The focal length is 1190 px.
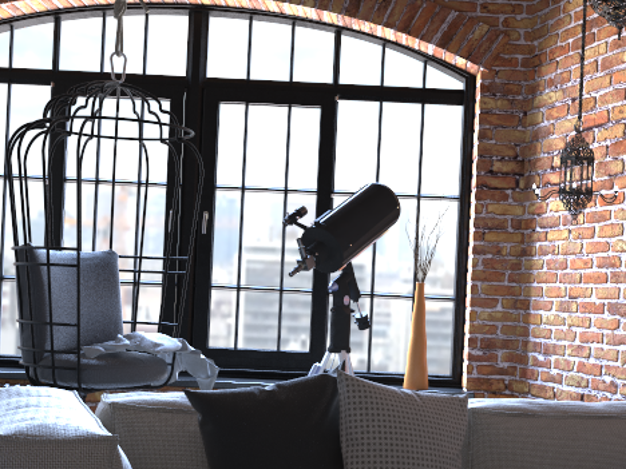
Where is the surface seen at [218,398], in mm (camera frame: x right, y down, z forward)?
(-249, 435, 3128)

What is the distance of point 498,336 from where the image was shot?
5.82m

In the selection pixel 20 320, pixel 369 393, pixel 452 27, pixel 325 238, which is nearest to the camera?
pixel 369 393

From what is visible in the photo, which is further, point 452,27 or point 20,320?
point 452,27

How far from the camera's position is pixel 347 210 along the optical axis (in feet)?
16.5

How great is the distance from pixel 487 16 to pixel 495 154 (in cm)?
68

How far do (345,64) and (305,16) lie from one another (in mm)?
38415

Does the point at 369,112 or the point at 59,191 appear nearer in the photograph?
the point at 59,191

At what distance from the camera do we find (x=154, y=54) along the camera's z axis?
1728 inches

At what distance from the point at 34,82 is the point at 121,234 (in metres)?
37.6

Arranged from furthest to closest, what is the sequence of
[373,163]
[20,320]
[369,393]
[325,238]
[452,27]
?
[373,163], [452,27], [325,238], [20,320], [369,393]

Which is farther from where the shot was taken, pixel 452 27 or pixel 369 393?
pixel 452 27

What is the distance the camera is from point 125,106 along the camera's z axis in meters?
43.7

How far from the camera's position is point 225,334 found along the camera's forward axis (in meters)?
43.7

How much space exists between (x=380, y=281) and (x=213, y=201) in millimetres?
37621

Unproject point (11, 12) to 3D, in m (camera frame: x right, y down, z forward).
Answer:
(-1.51, -1.11, 6.12)

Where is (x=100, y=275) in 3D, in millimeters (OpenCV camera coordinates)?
(-832, 165, 4709)

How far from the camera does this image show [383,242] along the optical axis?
43.7m

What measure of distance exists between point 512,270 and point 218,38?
39.3 metres

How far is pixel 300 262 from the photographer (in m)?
4.87

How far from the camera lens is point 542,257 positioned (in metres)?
5.60

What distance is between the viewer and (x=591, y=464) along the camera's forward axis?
3.50 meters

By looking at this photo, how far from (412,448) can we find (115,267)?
1.99m
